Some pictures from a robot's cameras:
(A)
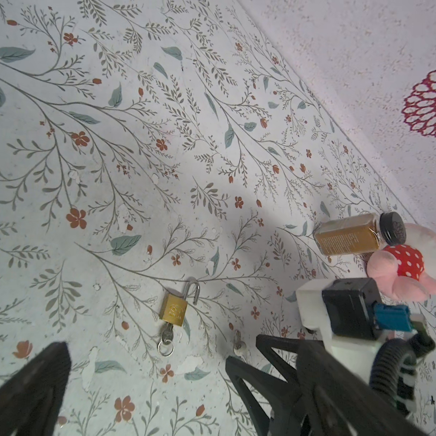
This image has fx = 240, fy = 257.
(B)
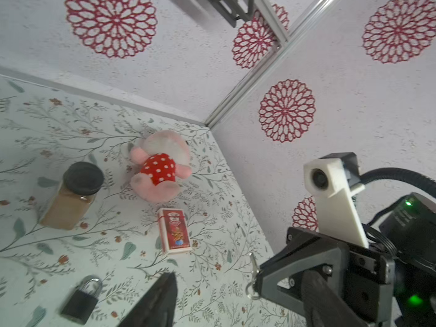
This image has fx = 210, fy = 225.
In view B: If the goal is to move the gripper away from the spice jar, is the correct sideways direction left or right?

Right.

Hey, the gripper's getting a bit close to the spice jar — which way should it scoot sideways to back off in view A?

Left.

